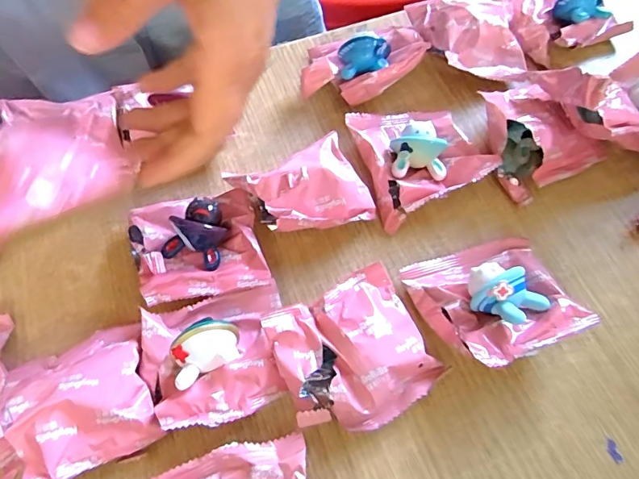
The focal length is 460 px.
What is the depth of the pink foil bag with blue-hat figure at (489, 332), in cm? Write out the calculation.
Endpoints: (399, 270), (599, 321)
Physical size ≈ 10.8 cm
Apparent size = √((599 − 399)² + (321 − 270)²) = 206 px
Depth = focal length × physical size ÷ apparent size = 460 × 10.8 ÷ 206 = 24.1 cm
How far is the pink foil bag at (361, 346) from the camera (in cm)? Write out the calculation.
Endpoints: (289, 393), (419, 329)
Physical size ≈ 7.3 cm
Apparent size = √((419 − 289)² + (393 − 329)²) = 145 px
Depth = focal length × physical size ÷ apparent size = 460 × 7.3 ÷ 145 = 23.2 cm
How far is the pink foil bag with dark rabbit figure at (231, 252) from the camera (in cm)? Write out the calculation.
Endpoints: (131, 249), (254, 222)
Physical size ≈ 7.0 cm
Apparent size = √((254 − 131)² + (249 − 222)²) = 126 px
Depth = focal length × physical size ÷ apparent size = 460 × 7.0 ÷ 126 = 25.6 cm
